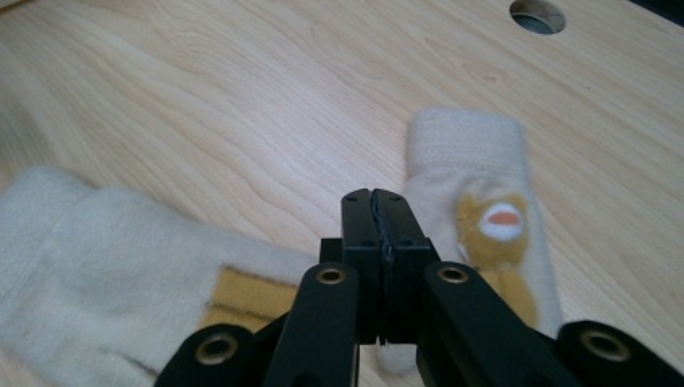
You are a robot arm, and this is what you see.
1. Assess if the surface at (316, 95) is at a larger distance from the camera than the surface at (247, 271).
Yes.
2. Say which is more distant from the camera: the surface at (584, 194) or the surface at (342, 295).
surface at (584, 194)
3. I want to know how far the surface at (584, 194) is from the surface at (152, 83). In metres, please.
0.302
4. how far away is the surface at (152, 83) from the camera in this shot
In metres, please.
0.247
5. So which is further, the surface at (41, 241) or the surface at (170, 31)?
surface at (170, 31)
